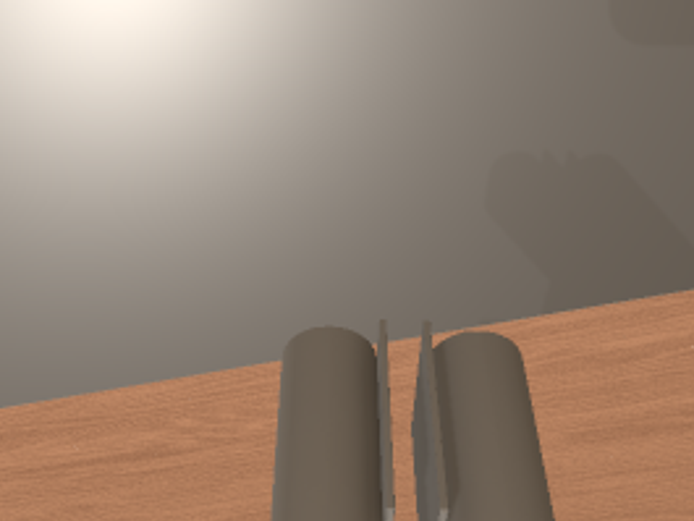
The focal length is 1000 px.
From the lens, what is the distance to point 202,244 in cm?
25.0

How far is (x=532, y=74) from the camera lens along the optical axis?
220mm

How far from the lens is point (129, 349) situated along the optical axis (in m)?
0.27

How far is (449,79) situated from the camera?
8.71 inches
